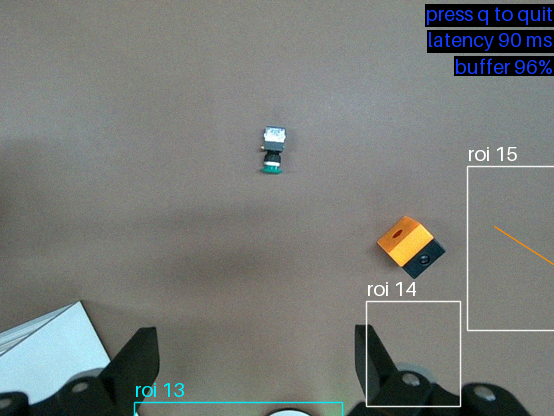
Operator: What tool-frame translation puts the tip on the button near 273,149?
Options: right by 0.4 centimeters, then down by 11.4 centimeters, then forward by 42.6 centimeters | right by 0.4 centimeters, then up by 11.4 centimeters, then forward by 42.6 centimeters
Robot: right by 0.4 centimeters, then up by 11.4 centimeters, then forward by 42.6 centimeters
